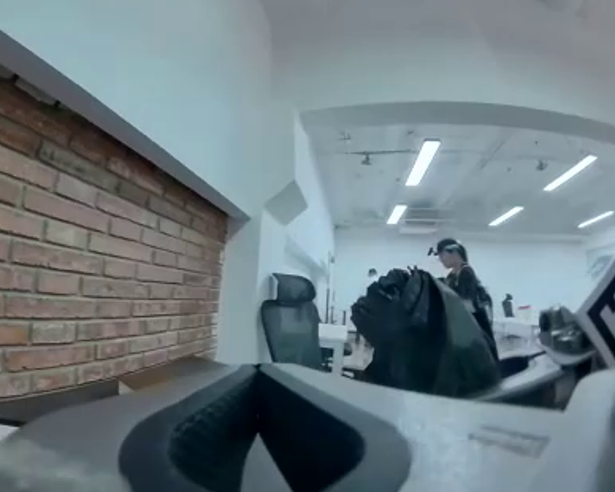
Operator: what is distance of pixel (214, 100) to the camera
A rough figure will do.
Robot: The depth is 0.75m.
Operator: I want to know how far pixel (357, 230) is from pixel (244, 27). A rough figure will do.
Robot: 4.23m
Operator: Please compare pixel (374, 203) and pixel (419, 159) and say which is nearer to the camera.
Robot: Pixel (419, 159) is closer.
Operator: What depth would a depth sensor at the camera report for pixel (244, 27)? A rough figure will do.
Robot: Around 0.99m.
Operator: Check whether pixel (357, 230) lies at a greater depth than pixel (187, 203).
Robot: Yes
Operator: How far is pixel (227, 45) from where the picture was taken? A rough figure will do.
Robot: I'd say 0.82m.
